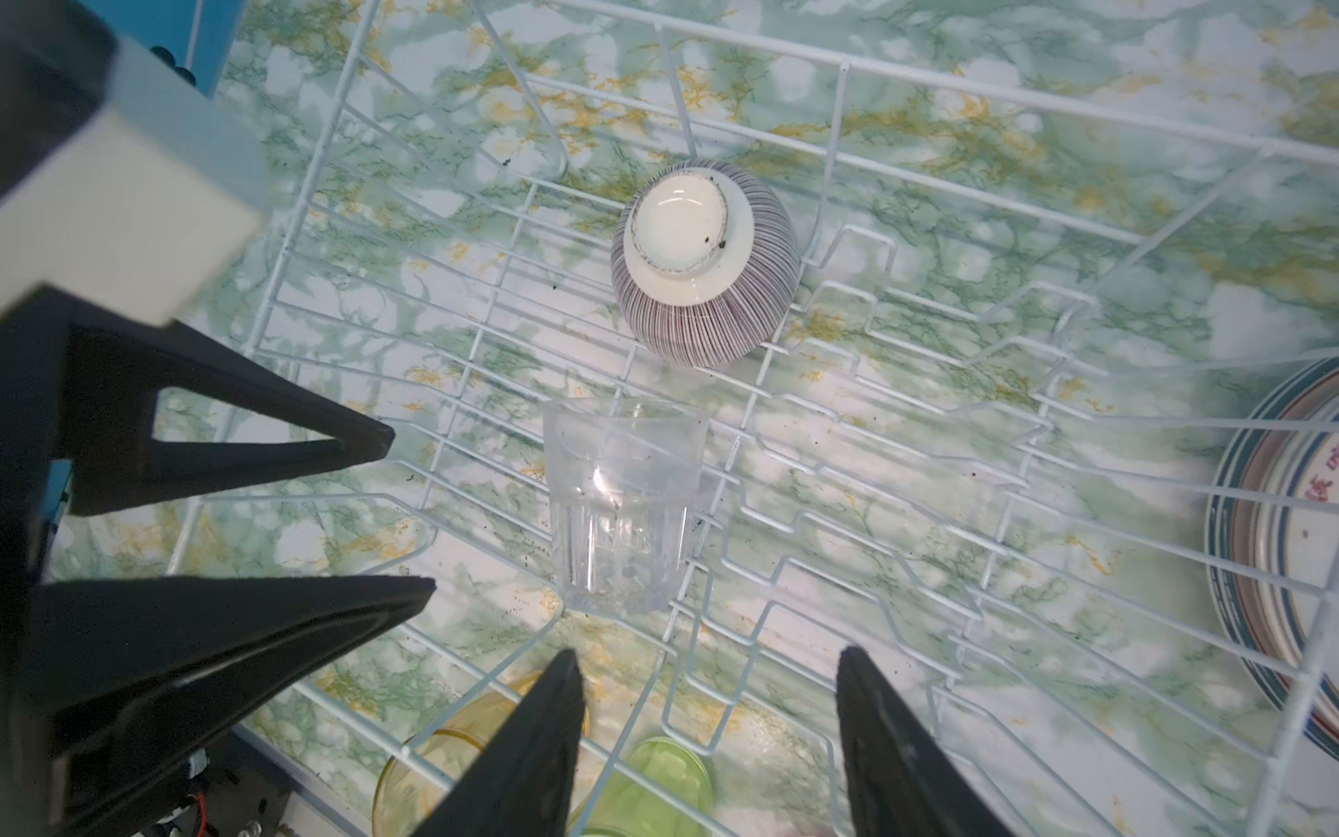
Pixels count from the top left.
more distant: the bowl seen at 704,257 or the dish rack seen at 955,553 - the dish rack
the bowl seen at 704,257 grasp width - 10.0cm
dist the dish rack seen at 955,553 to the bowl seen at 704,257 - 20.9cm
